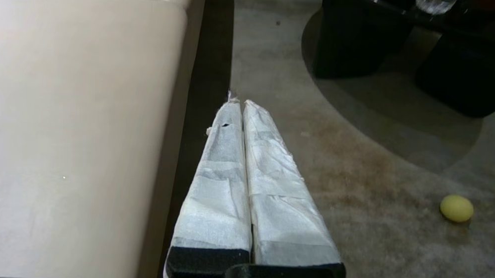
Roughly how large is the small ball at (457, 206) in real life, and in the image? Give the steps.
Actual size ≈ 6.5 cm
Opposite edges: (450, 220), (462, 197)
Size in the image = √((462 - 450)² + (220 - 197)²) = 26 px
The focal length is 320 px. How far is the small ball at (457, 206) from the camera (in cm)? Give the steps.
Depth = focal length · actual size / size in the image = 320 · 6.5 / 26 = 80.0 cm
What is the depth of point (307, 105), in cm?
107.0
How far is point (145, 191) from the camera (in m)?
0.37
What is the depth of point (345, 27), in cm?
95.9
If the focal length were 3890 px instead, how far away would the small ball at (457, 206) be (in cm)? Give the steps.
Depth = focal length · actual size / size in the image = 3890 · 6.5 / 26 = 972.5 cm
